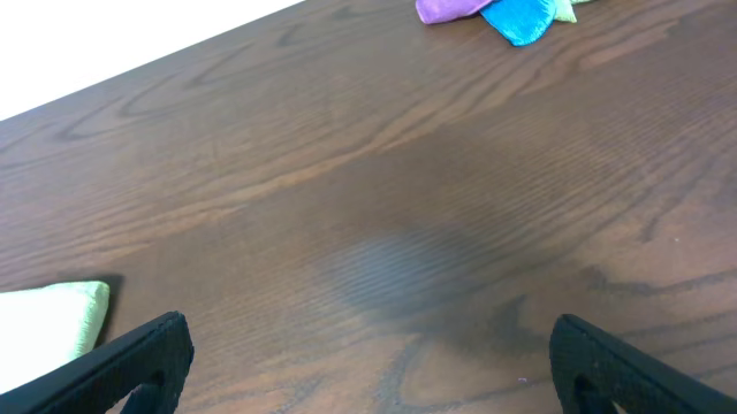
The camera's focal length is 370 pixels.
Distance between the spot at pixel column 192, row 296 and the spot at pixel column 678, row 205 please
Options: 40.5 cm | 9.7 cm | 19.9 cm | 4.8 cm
40.5 cm
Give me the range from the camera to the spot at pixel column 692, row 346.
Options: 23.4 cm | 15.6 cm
23.4 cm
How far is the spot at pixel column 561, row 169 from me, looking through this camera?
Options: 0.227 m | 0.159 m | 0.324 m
0.324 m
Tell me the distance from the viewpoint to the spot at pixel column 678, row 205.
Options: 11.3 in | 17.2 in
11.3 in
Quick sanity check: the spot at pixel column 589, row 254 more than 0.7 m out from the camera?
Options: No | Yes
No
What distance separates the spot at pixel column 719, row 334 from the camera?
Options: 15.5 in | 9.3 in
9.3 in
